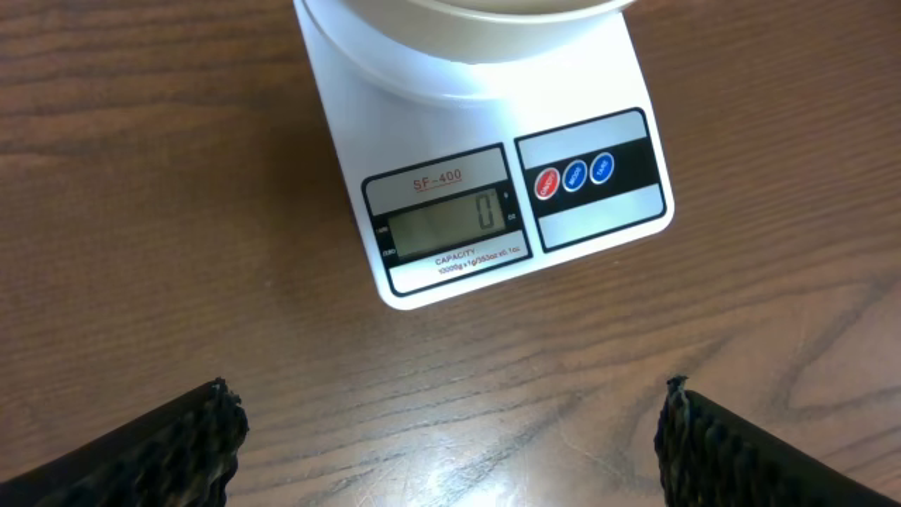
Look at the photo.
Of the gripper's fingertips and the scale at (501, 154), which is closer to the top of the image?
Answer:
The scale at (501, 154).
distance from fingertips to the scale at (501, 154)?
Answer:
About 14.3 centimeters.
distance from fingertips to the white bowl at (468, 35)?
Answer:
About 11.1 centimeters.
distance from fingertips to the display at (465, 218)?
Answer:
About 12.5 centimeters.
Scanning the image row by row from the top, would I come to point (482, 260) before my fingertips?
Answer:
Yes.
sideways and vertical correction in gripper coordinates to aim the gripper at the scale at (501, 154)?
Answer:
Right 2.3 centimeters and up 2.1 centimeters.
